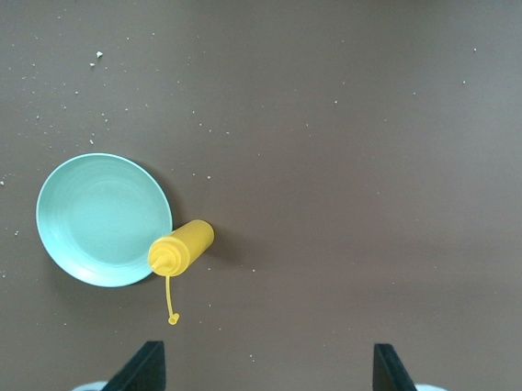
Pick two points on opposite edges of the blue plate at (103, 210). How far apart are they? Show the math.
Real size: about 19.4 cm
Edge pixels: (73, 275), (130, 162)
Apparent size = sqrt((130 - 73)^2 + (275 - 162)^2) = 127 px
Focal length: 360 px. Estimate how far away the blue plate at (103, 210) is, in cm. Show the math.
Depth = focal length * real size / apparent size = 360 * 19.4 / 127 = 55.0 cm
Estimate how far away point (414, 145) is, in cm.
52.3
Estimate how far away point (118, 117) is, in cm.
51.4
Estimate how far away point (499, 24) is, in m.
0.495
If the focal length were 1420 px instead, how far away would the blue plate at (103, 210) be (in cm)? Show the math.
Depth = focal length * real size / apparent size = 1420 * 19.4 / 127 = 216.9 cm
